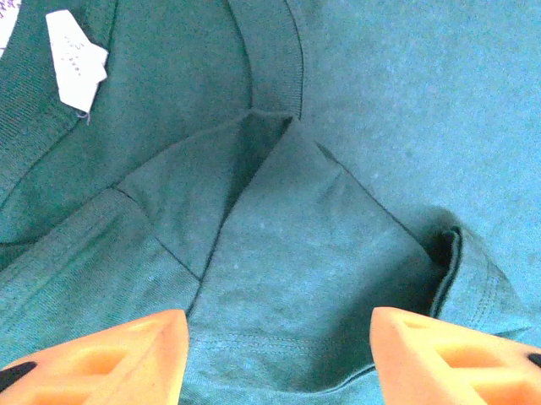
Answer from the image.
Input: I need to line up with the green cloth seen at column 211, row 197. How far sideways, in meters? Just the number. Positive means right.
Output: -0.029
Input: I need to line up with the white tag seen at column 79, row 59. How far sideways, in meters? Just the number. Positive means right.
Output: -0.075
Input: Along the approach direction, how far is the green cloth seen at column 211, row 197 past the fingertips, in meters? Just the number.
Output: 0.062
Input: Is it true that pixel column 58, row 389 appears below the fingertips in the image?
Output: yes
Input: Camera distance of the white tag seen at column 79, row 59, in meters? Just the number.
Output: 0.122
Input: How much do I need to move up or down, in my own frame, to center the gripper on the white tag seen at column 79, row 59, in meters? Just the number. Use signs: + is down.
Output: -0.067
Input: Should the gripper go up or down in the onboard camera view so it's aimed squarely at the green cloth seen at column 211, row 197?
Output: up
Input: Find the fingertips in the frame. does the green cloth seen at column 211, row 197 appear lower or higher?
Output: higher
